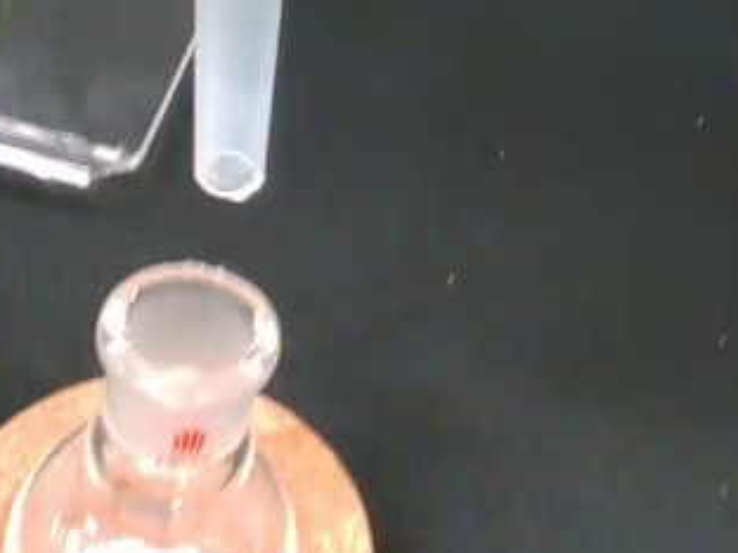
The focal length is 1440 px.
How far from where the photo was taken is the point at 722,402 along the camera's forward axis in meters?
0.334

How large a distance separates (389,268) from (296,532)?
9.6cm

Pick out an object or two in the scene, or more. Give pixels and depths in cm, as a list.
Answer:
- small round-bottom flask (180,473): 22.6 cm

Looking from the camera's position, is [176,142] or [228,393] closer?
[228,393]

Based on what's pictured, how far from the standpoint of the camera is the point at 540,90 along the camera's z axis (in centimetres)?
38.9

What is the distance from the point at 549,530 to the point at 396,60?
14.2 centimetres

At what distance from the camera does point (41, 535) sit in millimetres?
245

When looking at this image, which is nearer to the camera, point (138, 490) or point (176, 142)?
point (138, 490)

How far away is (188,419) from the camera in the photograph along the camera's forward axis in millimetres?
213

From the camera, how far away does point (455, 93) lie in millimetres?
384

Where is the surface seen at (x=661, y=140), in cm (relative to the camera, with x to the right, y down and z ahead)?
(7.8, -3.6, 38.4)

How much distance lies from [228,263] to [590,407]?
0.296 ft

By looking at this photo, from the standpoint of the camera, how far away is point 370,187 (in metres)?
0.359

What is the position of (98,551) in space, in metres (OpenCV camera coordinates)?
(-0.044, 0.045, 0.240)

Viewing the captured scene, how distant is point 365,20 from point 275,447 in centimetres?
16.1

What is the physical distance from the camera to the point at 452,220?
35.7cm

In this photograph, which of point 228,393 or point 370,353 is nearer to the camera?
point 228,393

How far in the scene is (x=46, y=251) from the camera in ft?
1.095
